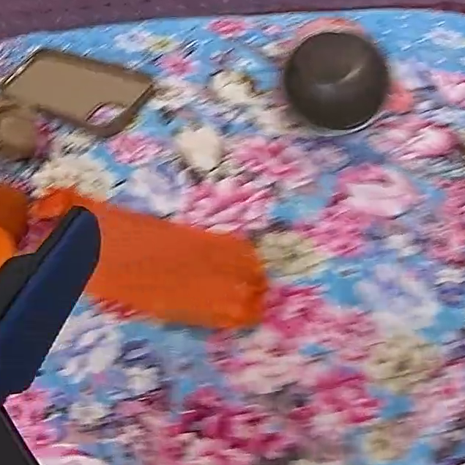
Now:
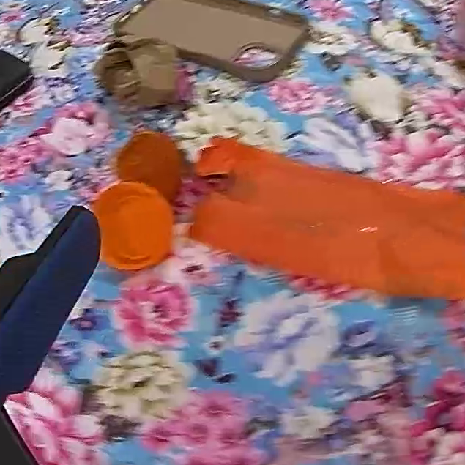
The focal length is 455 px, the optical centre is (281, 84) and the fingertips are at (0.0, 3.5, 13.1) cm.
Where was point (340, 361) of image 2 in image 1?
[118, 368]
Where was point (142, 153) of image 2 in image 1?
out of view
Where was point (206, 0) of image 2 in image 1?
[75, 61]
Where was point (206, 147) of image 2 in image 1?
[45, 195]
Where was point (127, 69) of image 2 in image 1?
out of view
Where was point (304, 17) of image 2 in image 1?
[151, 75]
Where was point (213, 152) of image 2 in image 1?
[48, 199]
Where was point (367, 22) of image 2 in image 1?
[209, 75]
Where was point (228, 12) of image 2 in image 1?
[91, 72]
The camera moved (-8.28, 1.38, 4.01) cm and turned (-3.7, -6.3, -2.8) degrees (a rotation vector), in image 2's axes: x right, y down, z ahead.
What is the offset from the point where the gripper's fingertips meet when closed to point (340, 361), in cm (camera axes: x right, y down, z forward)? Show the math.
Same point in image 1: (118, 368)
Lens distortion: too large to triangulate
Depth ≈ 14.3 cm
Right of the camera ≈ 2.2 cm
Down from the camera ≈ 10.2 cm
From the fingertips = (right, down, depth) − fingertips = (2.2, 10.2, 14.3) − (0.0, 3.5, 13.1) = (2.2, 6.7, 1.2) cm
If I closed now, would that point be between the fingertips? no
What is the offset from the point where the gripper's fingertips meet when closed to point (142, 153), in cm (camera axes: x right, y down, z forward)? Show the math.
Same point in image 1: out of view, so can't triangulate
Depth ≈ 21.1 cm
Right of the camera ≈ -6.7 cm
Down from the camera ≈ 3.3 cm
From the fingertips = (right, down, depth) − fingertips = (-6.7, 3.3, 21.1) − (0.0, 3.5, 13.1) = (-6.7, -0.2, 8.0) cm
If I closed now, would that point be between the fingertips? no
